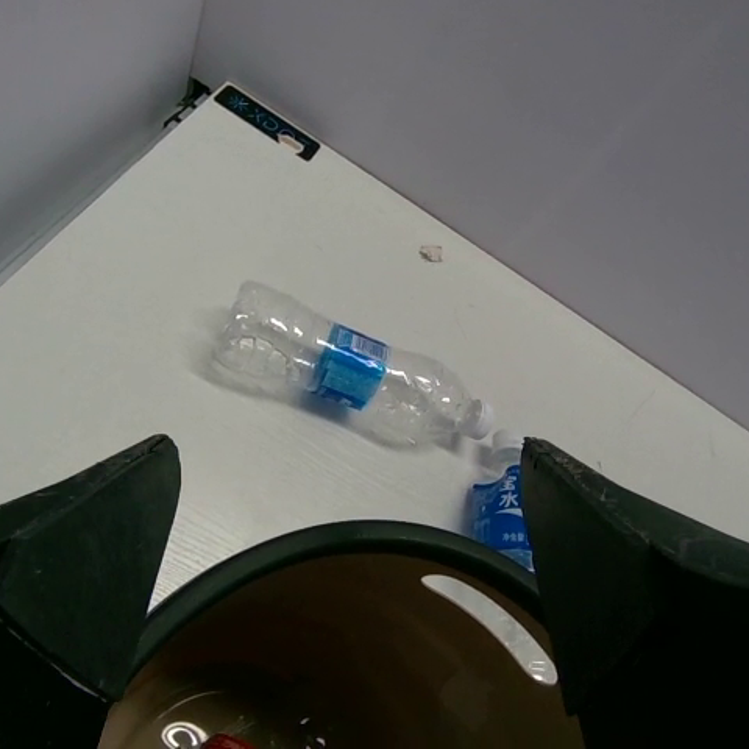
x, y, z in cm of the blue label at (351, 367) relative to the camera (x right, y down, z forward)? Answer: -1.3, -1.0, 45.3
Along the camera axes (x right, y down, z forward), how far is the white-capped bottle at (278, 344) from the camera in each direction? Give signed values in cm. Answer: -6.8, -2.7, 46.0
